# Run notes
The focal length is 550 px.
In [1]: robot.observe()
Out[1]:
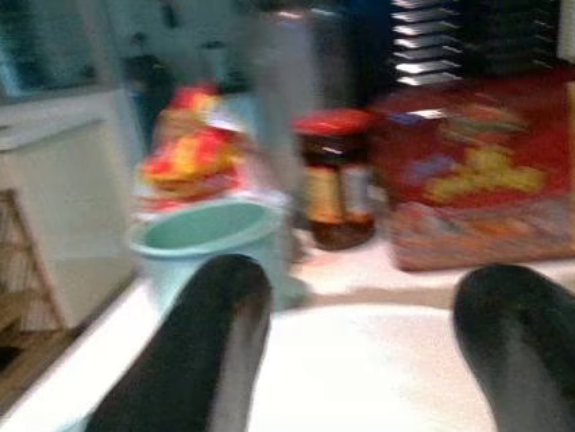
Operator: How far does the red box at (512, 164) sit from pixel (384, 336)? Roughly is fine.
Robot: 20 centimeters.
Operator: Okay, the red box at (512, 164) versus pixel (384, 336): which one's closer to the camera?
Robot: Pixel (384, 336).
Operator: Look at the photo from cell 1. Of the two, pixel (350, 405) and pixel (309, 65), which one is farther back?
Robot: Pixel (309, 65).
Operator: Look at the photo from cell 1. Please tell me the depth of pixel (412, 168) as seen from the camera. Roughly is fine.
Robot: 36 centimeters.
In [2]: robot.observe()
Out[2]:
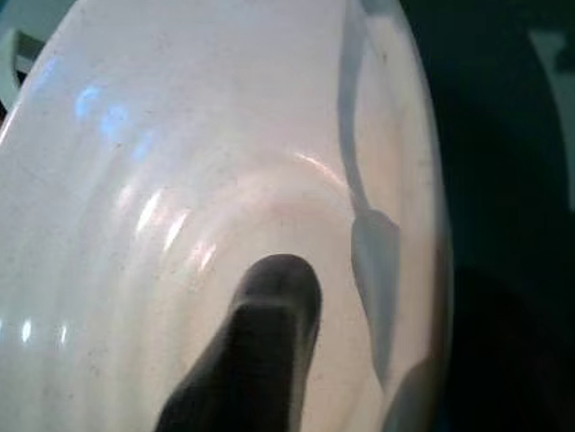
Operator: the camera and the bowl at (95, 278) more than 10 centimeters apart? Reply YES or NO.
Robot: YES.
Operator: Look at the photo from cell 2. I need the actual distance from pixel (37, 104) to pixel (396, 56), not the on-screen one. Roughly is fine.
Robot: 14 centimeters.
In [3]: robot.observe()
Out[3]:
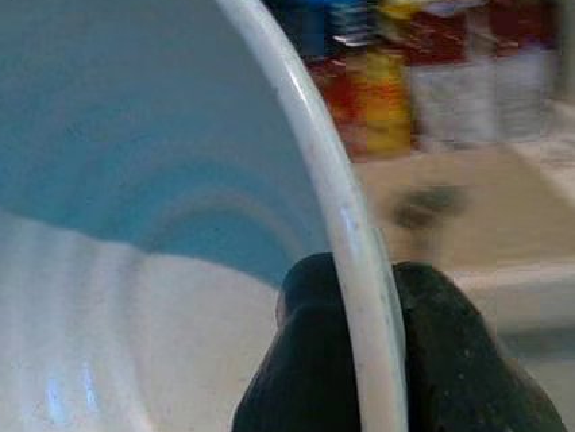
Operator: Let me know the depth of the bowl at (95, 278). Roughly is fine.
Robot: 15 centimeters.
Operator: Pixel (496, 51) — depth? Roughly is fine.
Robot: 60 centimeters.
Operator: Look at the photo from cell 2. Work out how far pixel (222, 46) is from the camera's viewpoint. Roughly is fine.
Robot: 15 centimeters.
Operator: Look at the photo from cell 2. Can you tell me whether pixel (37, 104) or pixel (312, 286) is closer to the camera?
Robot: Pixel (312, 286).
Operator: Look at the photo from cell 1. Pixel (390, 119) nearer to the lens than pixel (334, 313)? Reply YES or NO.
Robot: NO.
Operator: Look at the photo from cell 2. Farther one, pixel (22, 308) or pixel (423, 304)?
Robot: Pixel (22, 308).
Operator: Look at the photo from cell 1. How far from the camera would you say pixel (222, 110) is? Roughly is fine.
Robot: 39 centimeters.
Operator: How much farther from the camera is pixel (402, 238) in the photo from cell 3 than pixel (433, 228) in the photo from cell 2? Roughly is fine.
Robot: 36 centimeters.
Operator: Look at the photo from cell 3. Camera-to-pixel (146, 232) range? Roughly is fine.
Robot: 15 centimeters.
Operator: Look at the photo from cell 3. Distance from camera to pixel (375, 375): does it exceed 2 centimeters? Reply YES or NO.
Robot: YES.
